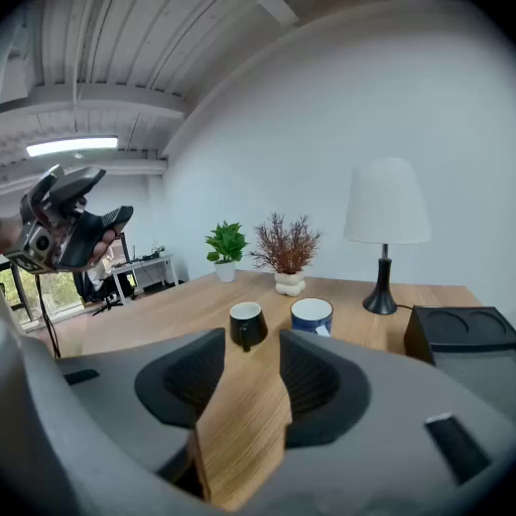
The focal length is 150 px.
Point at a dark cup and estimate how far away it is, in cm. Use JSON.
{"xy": [246, 326], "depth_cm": 28.0}
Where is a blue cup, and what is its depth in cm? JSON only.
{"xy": [310, 314], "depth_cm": 27.1}
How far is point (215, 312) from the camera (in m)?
0.46
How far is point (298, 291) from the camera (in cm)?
48.4
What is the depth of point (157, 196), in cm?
287.4
